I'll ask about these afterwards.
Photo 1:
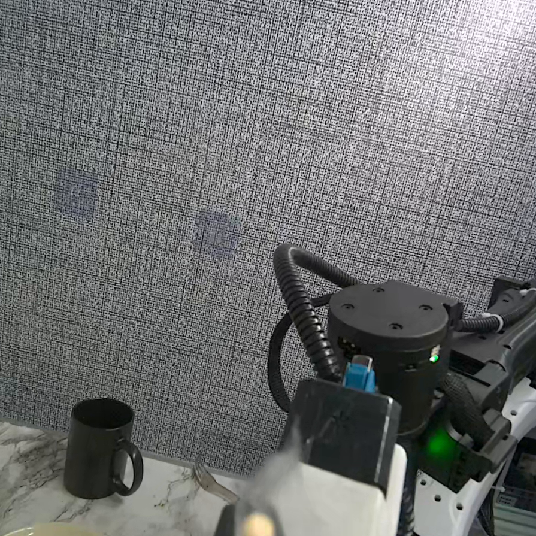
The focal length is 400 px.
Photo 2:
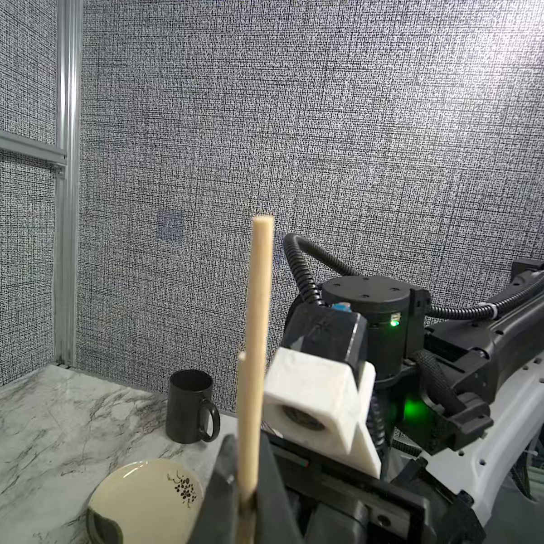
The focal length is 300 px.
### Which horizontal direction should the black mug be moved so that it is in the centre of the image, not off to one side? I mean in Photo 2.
right

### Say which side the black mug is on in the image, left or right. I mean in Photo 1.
left

